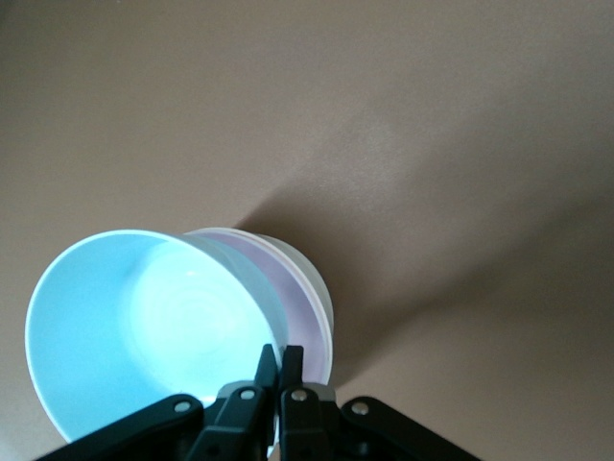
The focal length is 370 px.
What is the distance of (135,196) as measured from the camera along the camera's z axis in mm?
270

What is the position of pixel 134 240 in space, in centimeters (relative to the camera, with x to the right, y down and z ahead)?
(-8.1, 0.4, 17.1)

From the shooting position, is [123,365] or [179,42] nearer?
[123,365]

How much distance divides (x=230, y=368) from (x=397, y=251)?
0.112 meters

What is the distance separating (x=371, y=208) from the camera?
215mm

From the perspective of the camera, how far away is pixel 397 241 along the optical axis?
21.3 centimetres

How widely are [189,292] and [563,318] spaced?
0.193 meters

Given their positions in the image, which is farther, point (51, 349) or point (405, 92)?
point (405, 92)

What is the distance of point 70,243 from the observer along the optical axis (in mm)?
298

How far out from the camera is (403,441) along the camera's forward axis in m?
0.095

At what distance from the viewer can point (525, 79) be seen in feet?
0.591

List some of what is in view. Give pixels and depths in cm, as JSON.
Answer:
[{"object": "pale pink bowl", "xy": [309, 318], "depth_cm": 20.8}, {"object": "white bowl", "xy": [323, 289], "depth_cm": 21.9}]

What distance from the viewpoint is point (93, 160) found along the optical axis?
0.914 feet

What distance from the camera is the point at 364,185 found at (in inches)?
8.45

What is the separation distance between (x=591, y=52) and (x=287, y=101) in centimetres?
15.3

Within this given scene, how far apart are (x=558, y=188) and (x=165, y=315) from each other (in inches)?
8.28

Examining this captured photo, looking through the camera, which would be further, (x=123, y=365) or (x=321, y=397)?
(x=123, y=365)

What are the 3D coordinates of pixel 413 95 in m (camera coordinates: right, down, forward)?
(0.056, -0.073, 0.198)
